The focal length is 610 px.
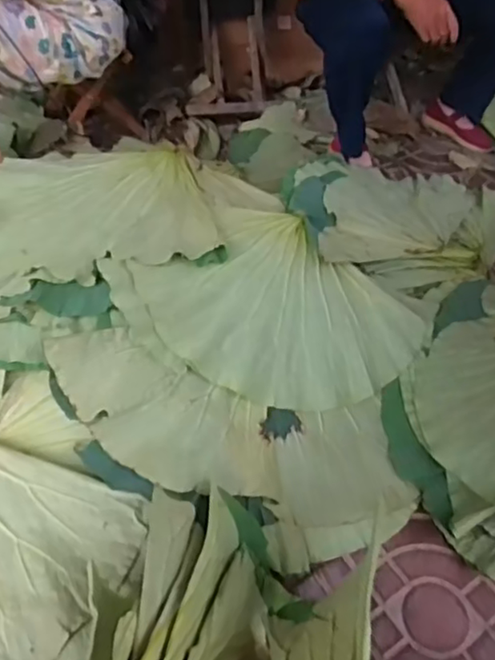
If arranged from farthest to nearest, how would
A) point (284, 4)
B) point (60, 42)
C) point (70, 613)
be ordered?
point (284, 4), point (60, 42), point (70, 613)

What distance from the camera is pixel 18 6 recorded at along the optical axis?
1434 mm

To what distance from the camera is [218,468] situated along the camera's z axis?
98.4 centimetres

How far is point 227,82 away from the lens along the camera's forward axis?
2.004 meters

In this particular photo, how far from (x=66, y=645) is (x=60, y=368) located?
1.293 feet

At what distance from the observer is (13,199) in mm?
1340

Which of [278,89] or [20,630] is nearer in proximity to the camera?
[20,630]

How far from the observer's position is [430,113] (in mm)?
1893

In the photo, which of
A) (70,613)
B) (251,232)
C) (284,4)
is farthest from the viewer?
(284,4)

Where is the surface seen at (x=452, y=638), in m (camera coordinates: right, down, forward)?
(0.291, 0.438, 0.878)

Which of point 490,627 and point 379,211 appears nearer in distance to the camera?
point 490,627

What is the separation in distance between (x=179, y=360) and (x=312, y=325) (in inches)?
10.15

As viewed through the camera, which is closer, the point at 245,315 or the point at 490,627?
the point at 490,627

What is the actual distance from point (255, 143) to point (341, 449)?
1.111m

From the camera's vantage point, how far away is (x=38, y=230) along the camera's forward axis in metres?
1.206

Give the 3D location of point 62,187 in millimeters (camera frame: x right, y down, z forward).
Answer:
(-399, -309, 1329)

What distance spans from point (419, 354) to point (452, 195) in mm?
580

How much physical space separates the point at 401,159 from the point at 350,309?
2.777ft

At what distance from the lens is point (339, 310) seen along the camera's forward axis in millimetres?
1136

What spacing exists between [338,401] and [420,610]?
351 mm

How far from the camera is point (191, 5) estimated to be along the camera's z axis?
1911 millimetres

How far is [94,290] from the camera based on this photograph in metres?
1.068

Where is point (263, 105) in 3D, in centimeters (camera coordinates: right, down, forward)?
(4.8, -69.1, 186.1)
